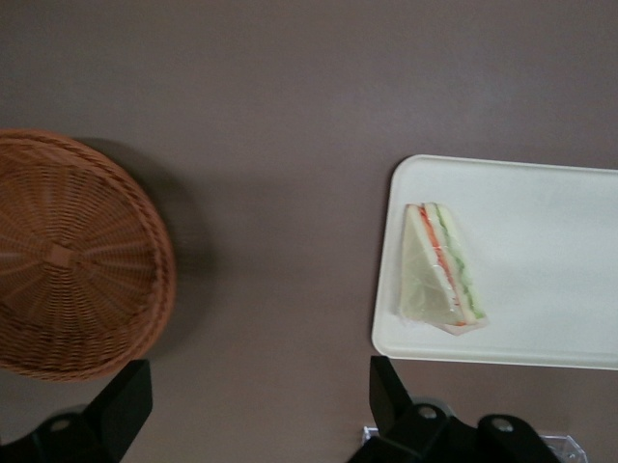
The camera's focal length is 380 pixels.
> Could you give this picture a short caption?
Wrapped sandwich on a white tray beside a wicker basket
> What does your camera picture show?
It shows a wrapped sandwich on a white tray, with a round wicker basket to the left and black gripper parts at the bottom.
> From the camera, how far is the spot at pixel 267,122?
42.7 centimeters
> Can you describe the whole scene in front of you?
I'm looking down at a plain greyish-brown surface with a round woven basket on the left and a white rectangular tray on the right. A wrapped triangular sandwich rests on the tray, and the basket looks empty. Black gripper parts show along the bottom edge, with a bit of something clear and plastic-looking near the lower right.
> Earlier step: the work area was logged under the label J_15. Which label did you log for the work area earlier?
The work area was logged under the label J_15.
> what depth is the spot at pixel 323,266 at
47.3 centimeters
